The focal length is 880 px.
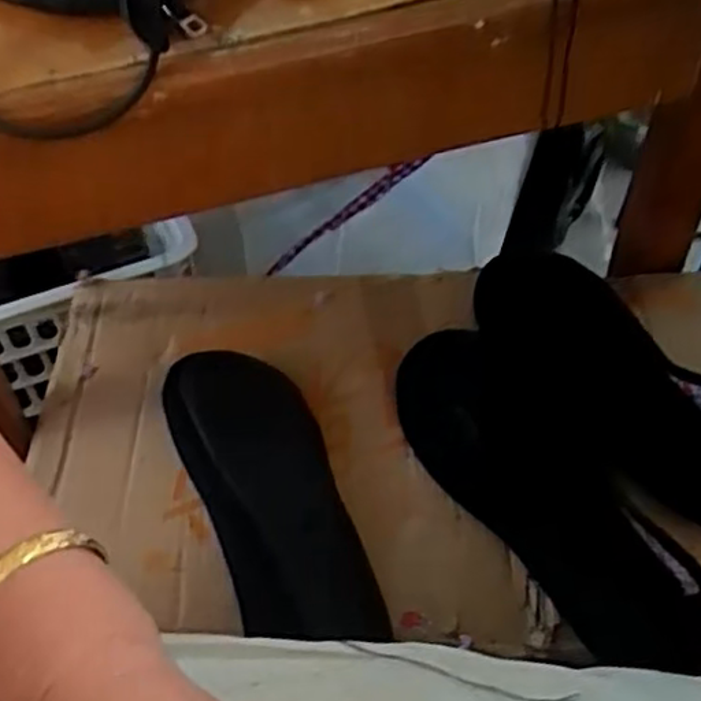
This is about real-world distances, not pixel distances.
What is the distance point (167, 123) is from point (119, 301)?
29.4 cm

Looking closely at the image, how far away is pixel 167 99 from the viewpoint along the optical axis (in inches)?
17.85

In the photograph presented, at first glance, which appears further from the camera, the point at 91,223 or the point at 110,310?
the point at 110,310

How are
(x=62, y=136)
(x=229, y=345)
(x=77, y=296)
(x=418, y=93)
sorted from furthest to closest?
(x=77, y=296) > (x=229, y=345) > (x=418, y=93) > (x=62, y=136)

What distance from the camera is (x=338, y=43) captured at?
469 mm

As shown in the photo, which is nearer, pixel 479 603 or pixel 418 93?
pixel 418 93

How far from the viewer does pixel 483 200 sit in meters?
1.018

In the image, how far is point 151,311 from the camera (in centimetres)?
71.7

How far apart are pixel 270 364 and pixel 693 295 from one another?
0.345 metres

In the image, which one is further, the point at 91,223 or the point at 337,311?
the point at 337,311

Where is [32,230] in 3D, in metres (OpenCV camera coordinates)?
(-0.186, -0.070, 0.504)

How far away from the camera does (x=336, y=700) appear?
0.386 meters

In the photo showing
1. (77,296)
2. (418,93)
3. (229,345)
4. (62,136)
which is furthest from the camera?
(77,296)

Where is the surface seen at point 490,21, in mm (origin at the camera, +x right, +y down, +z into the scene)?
(76, -179, 484)

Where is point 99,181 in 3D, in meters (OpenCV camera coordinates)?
(-0.140, -0.094, 0.483)

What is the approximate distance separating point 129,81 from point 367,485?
1.029 feet

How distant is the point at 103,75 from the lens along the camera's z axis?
44.2cm

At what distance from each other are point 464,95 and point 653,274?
0.296m

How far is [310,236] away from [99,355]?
381 mm

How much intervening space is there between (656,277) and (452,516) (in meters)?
0.288

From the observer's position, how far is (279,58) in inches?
18.32

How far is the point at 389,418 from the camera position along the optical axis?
63.3 cm

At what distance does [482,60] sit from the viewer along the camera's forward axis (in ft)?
1.663
